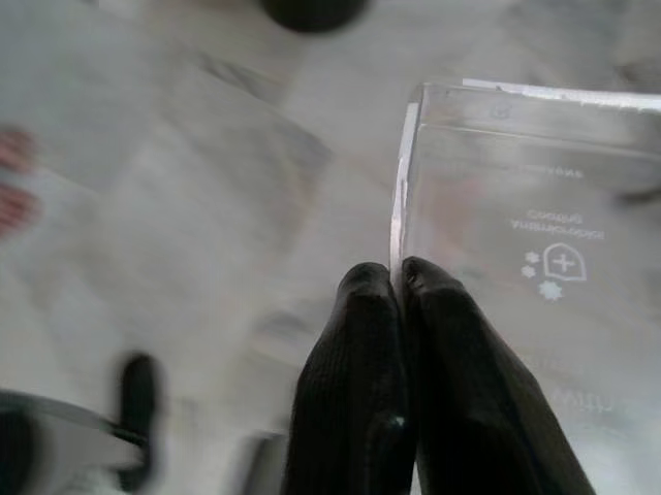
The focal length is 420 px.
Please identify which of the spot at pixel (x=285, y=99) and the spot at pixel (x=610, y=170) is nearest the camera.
spot at pixel (x=610, y=170)
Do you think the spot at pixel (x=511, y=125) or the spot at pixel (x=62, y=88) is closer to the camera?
spot at pixel (x=511, y=125)
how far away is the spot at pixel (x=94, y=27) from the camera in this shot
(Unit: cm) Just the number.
85.2
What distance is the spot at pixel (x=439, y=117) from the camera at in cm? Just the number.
13.3
